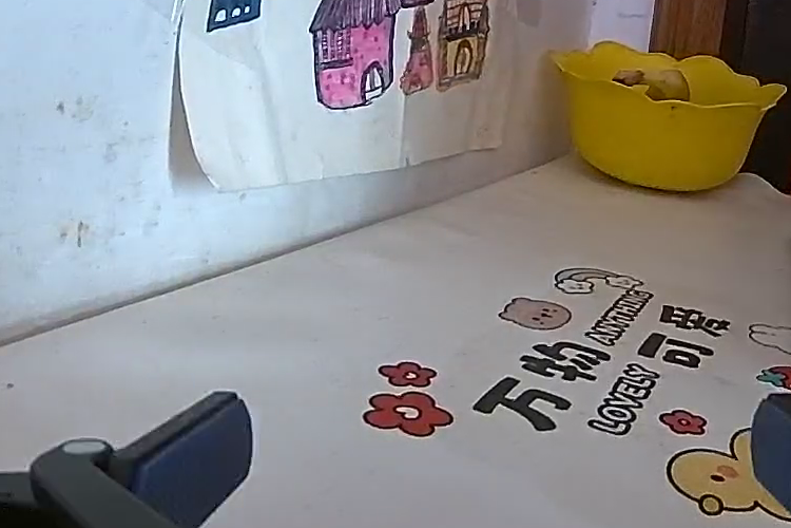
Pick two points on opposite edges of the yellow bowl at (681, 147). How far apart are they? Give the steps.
Actual size ≈ 17.0 cm
Opposite edges: (569, 105), (754, 133)
Apparent size = √((754 - 569)² + (133 - 105)²) = 187 px
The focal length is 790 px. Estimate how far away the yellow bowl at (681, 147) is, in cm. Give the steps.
Depth = focal length · actual size / apparent size = 790 · 17.0 / 187 = 71.8 cm
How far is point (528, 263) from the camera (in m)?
0.46
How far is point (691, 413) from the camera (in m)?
0.30
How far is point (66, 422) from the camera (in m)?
0.22
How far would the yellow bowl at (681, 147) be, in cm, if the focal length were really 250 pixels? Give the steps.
Depth = focal length · actual size / apparent size = 250 · 17.0 / 187 = 22.7 cm
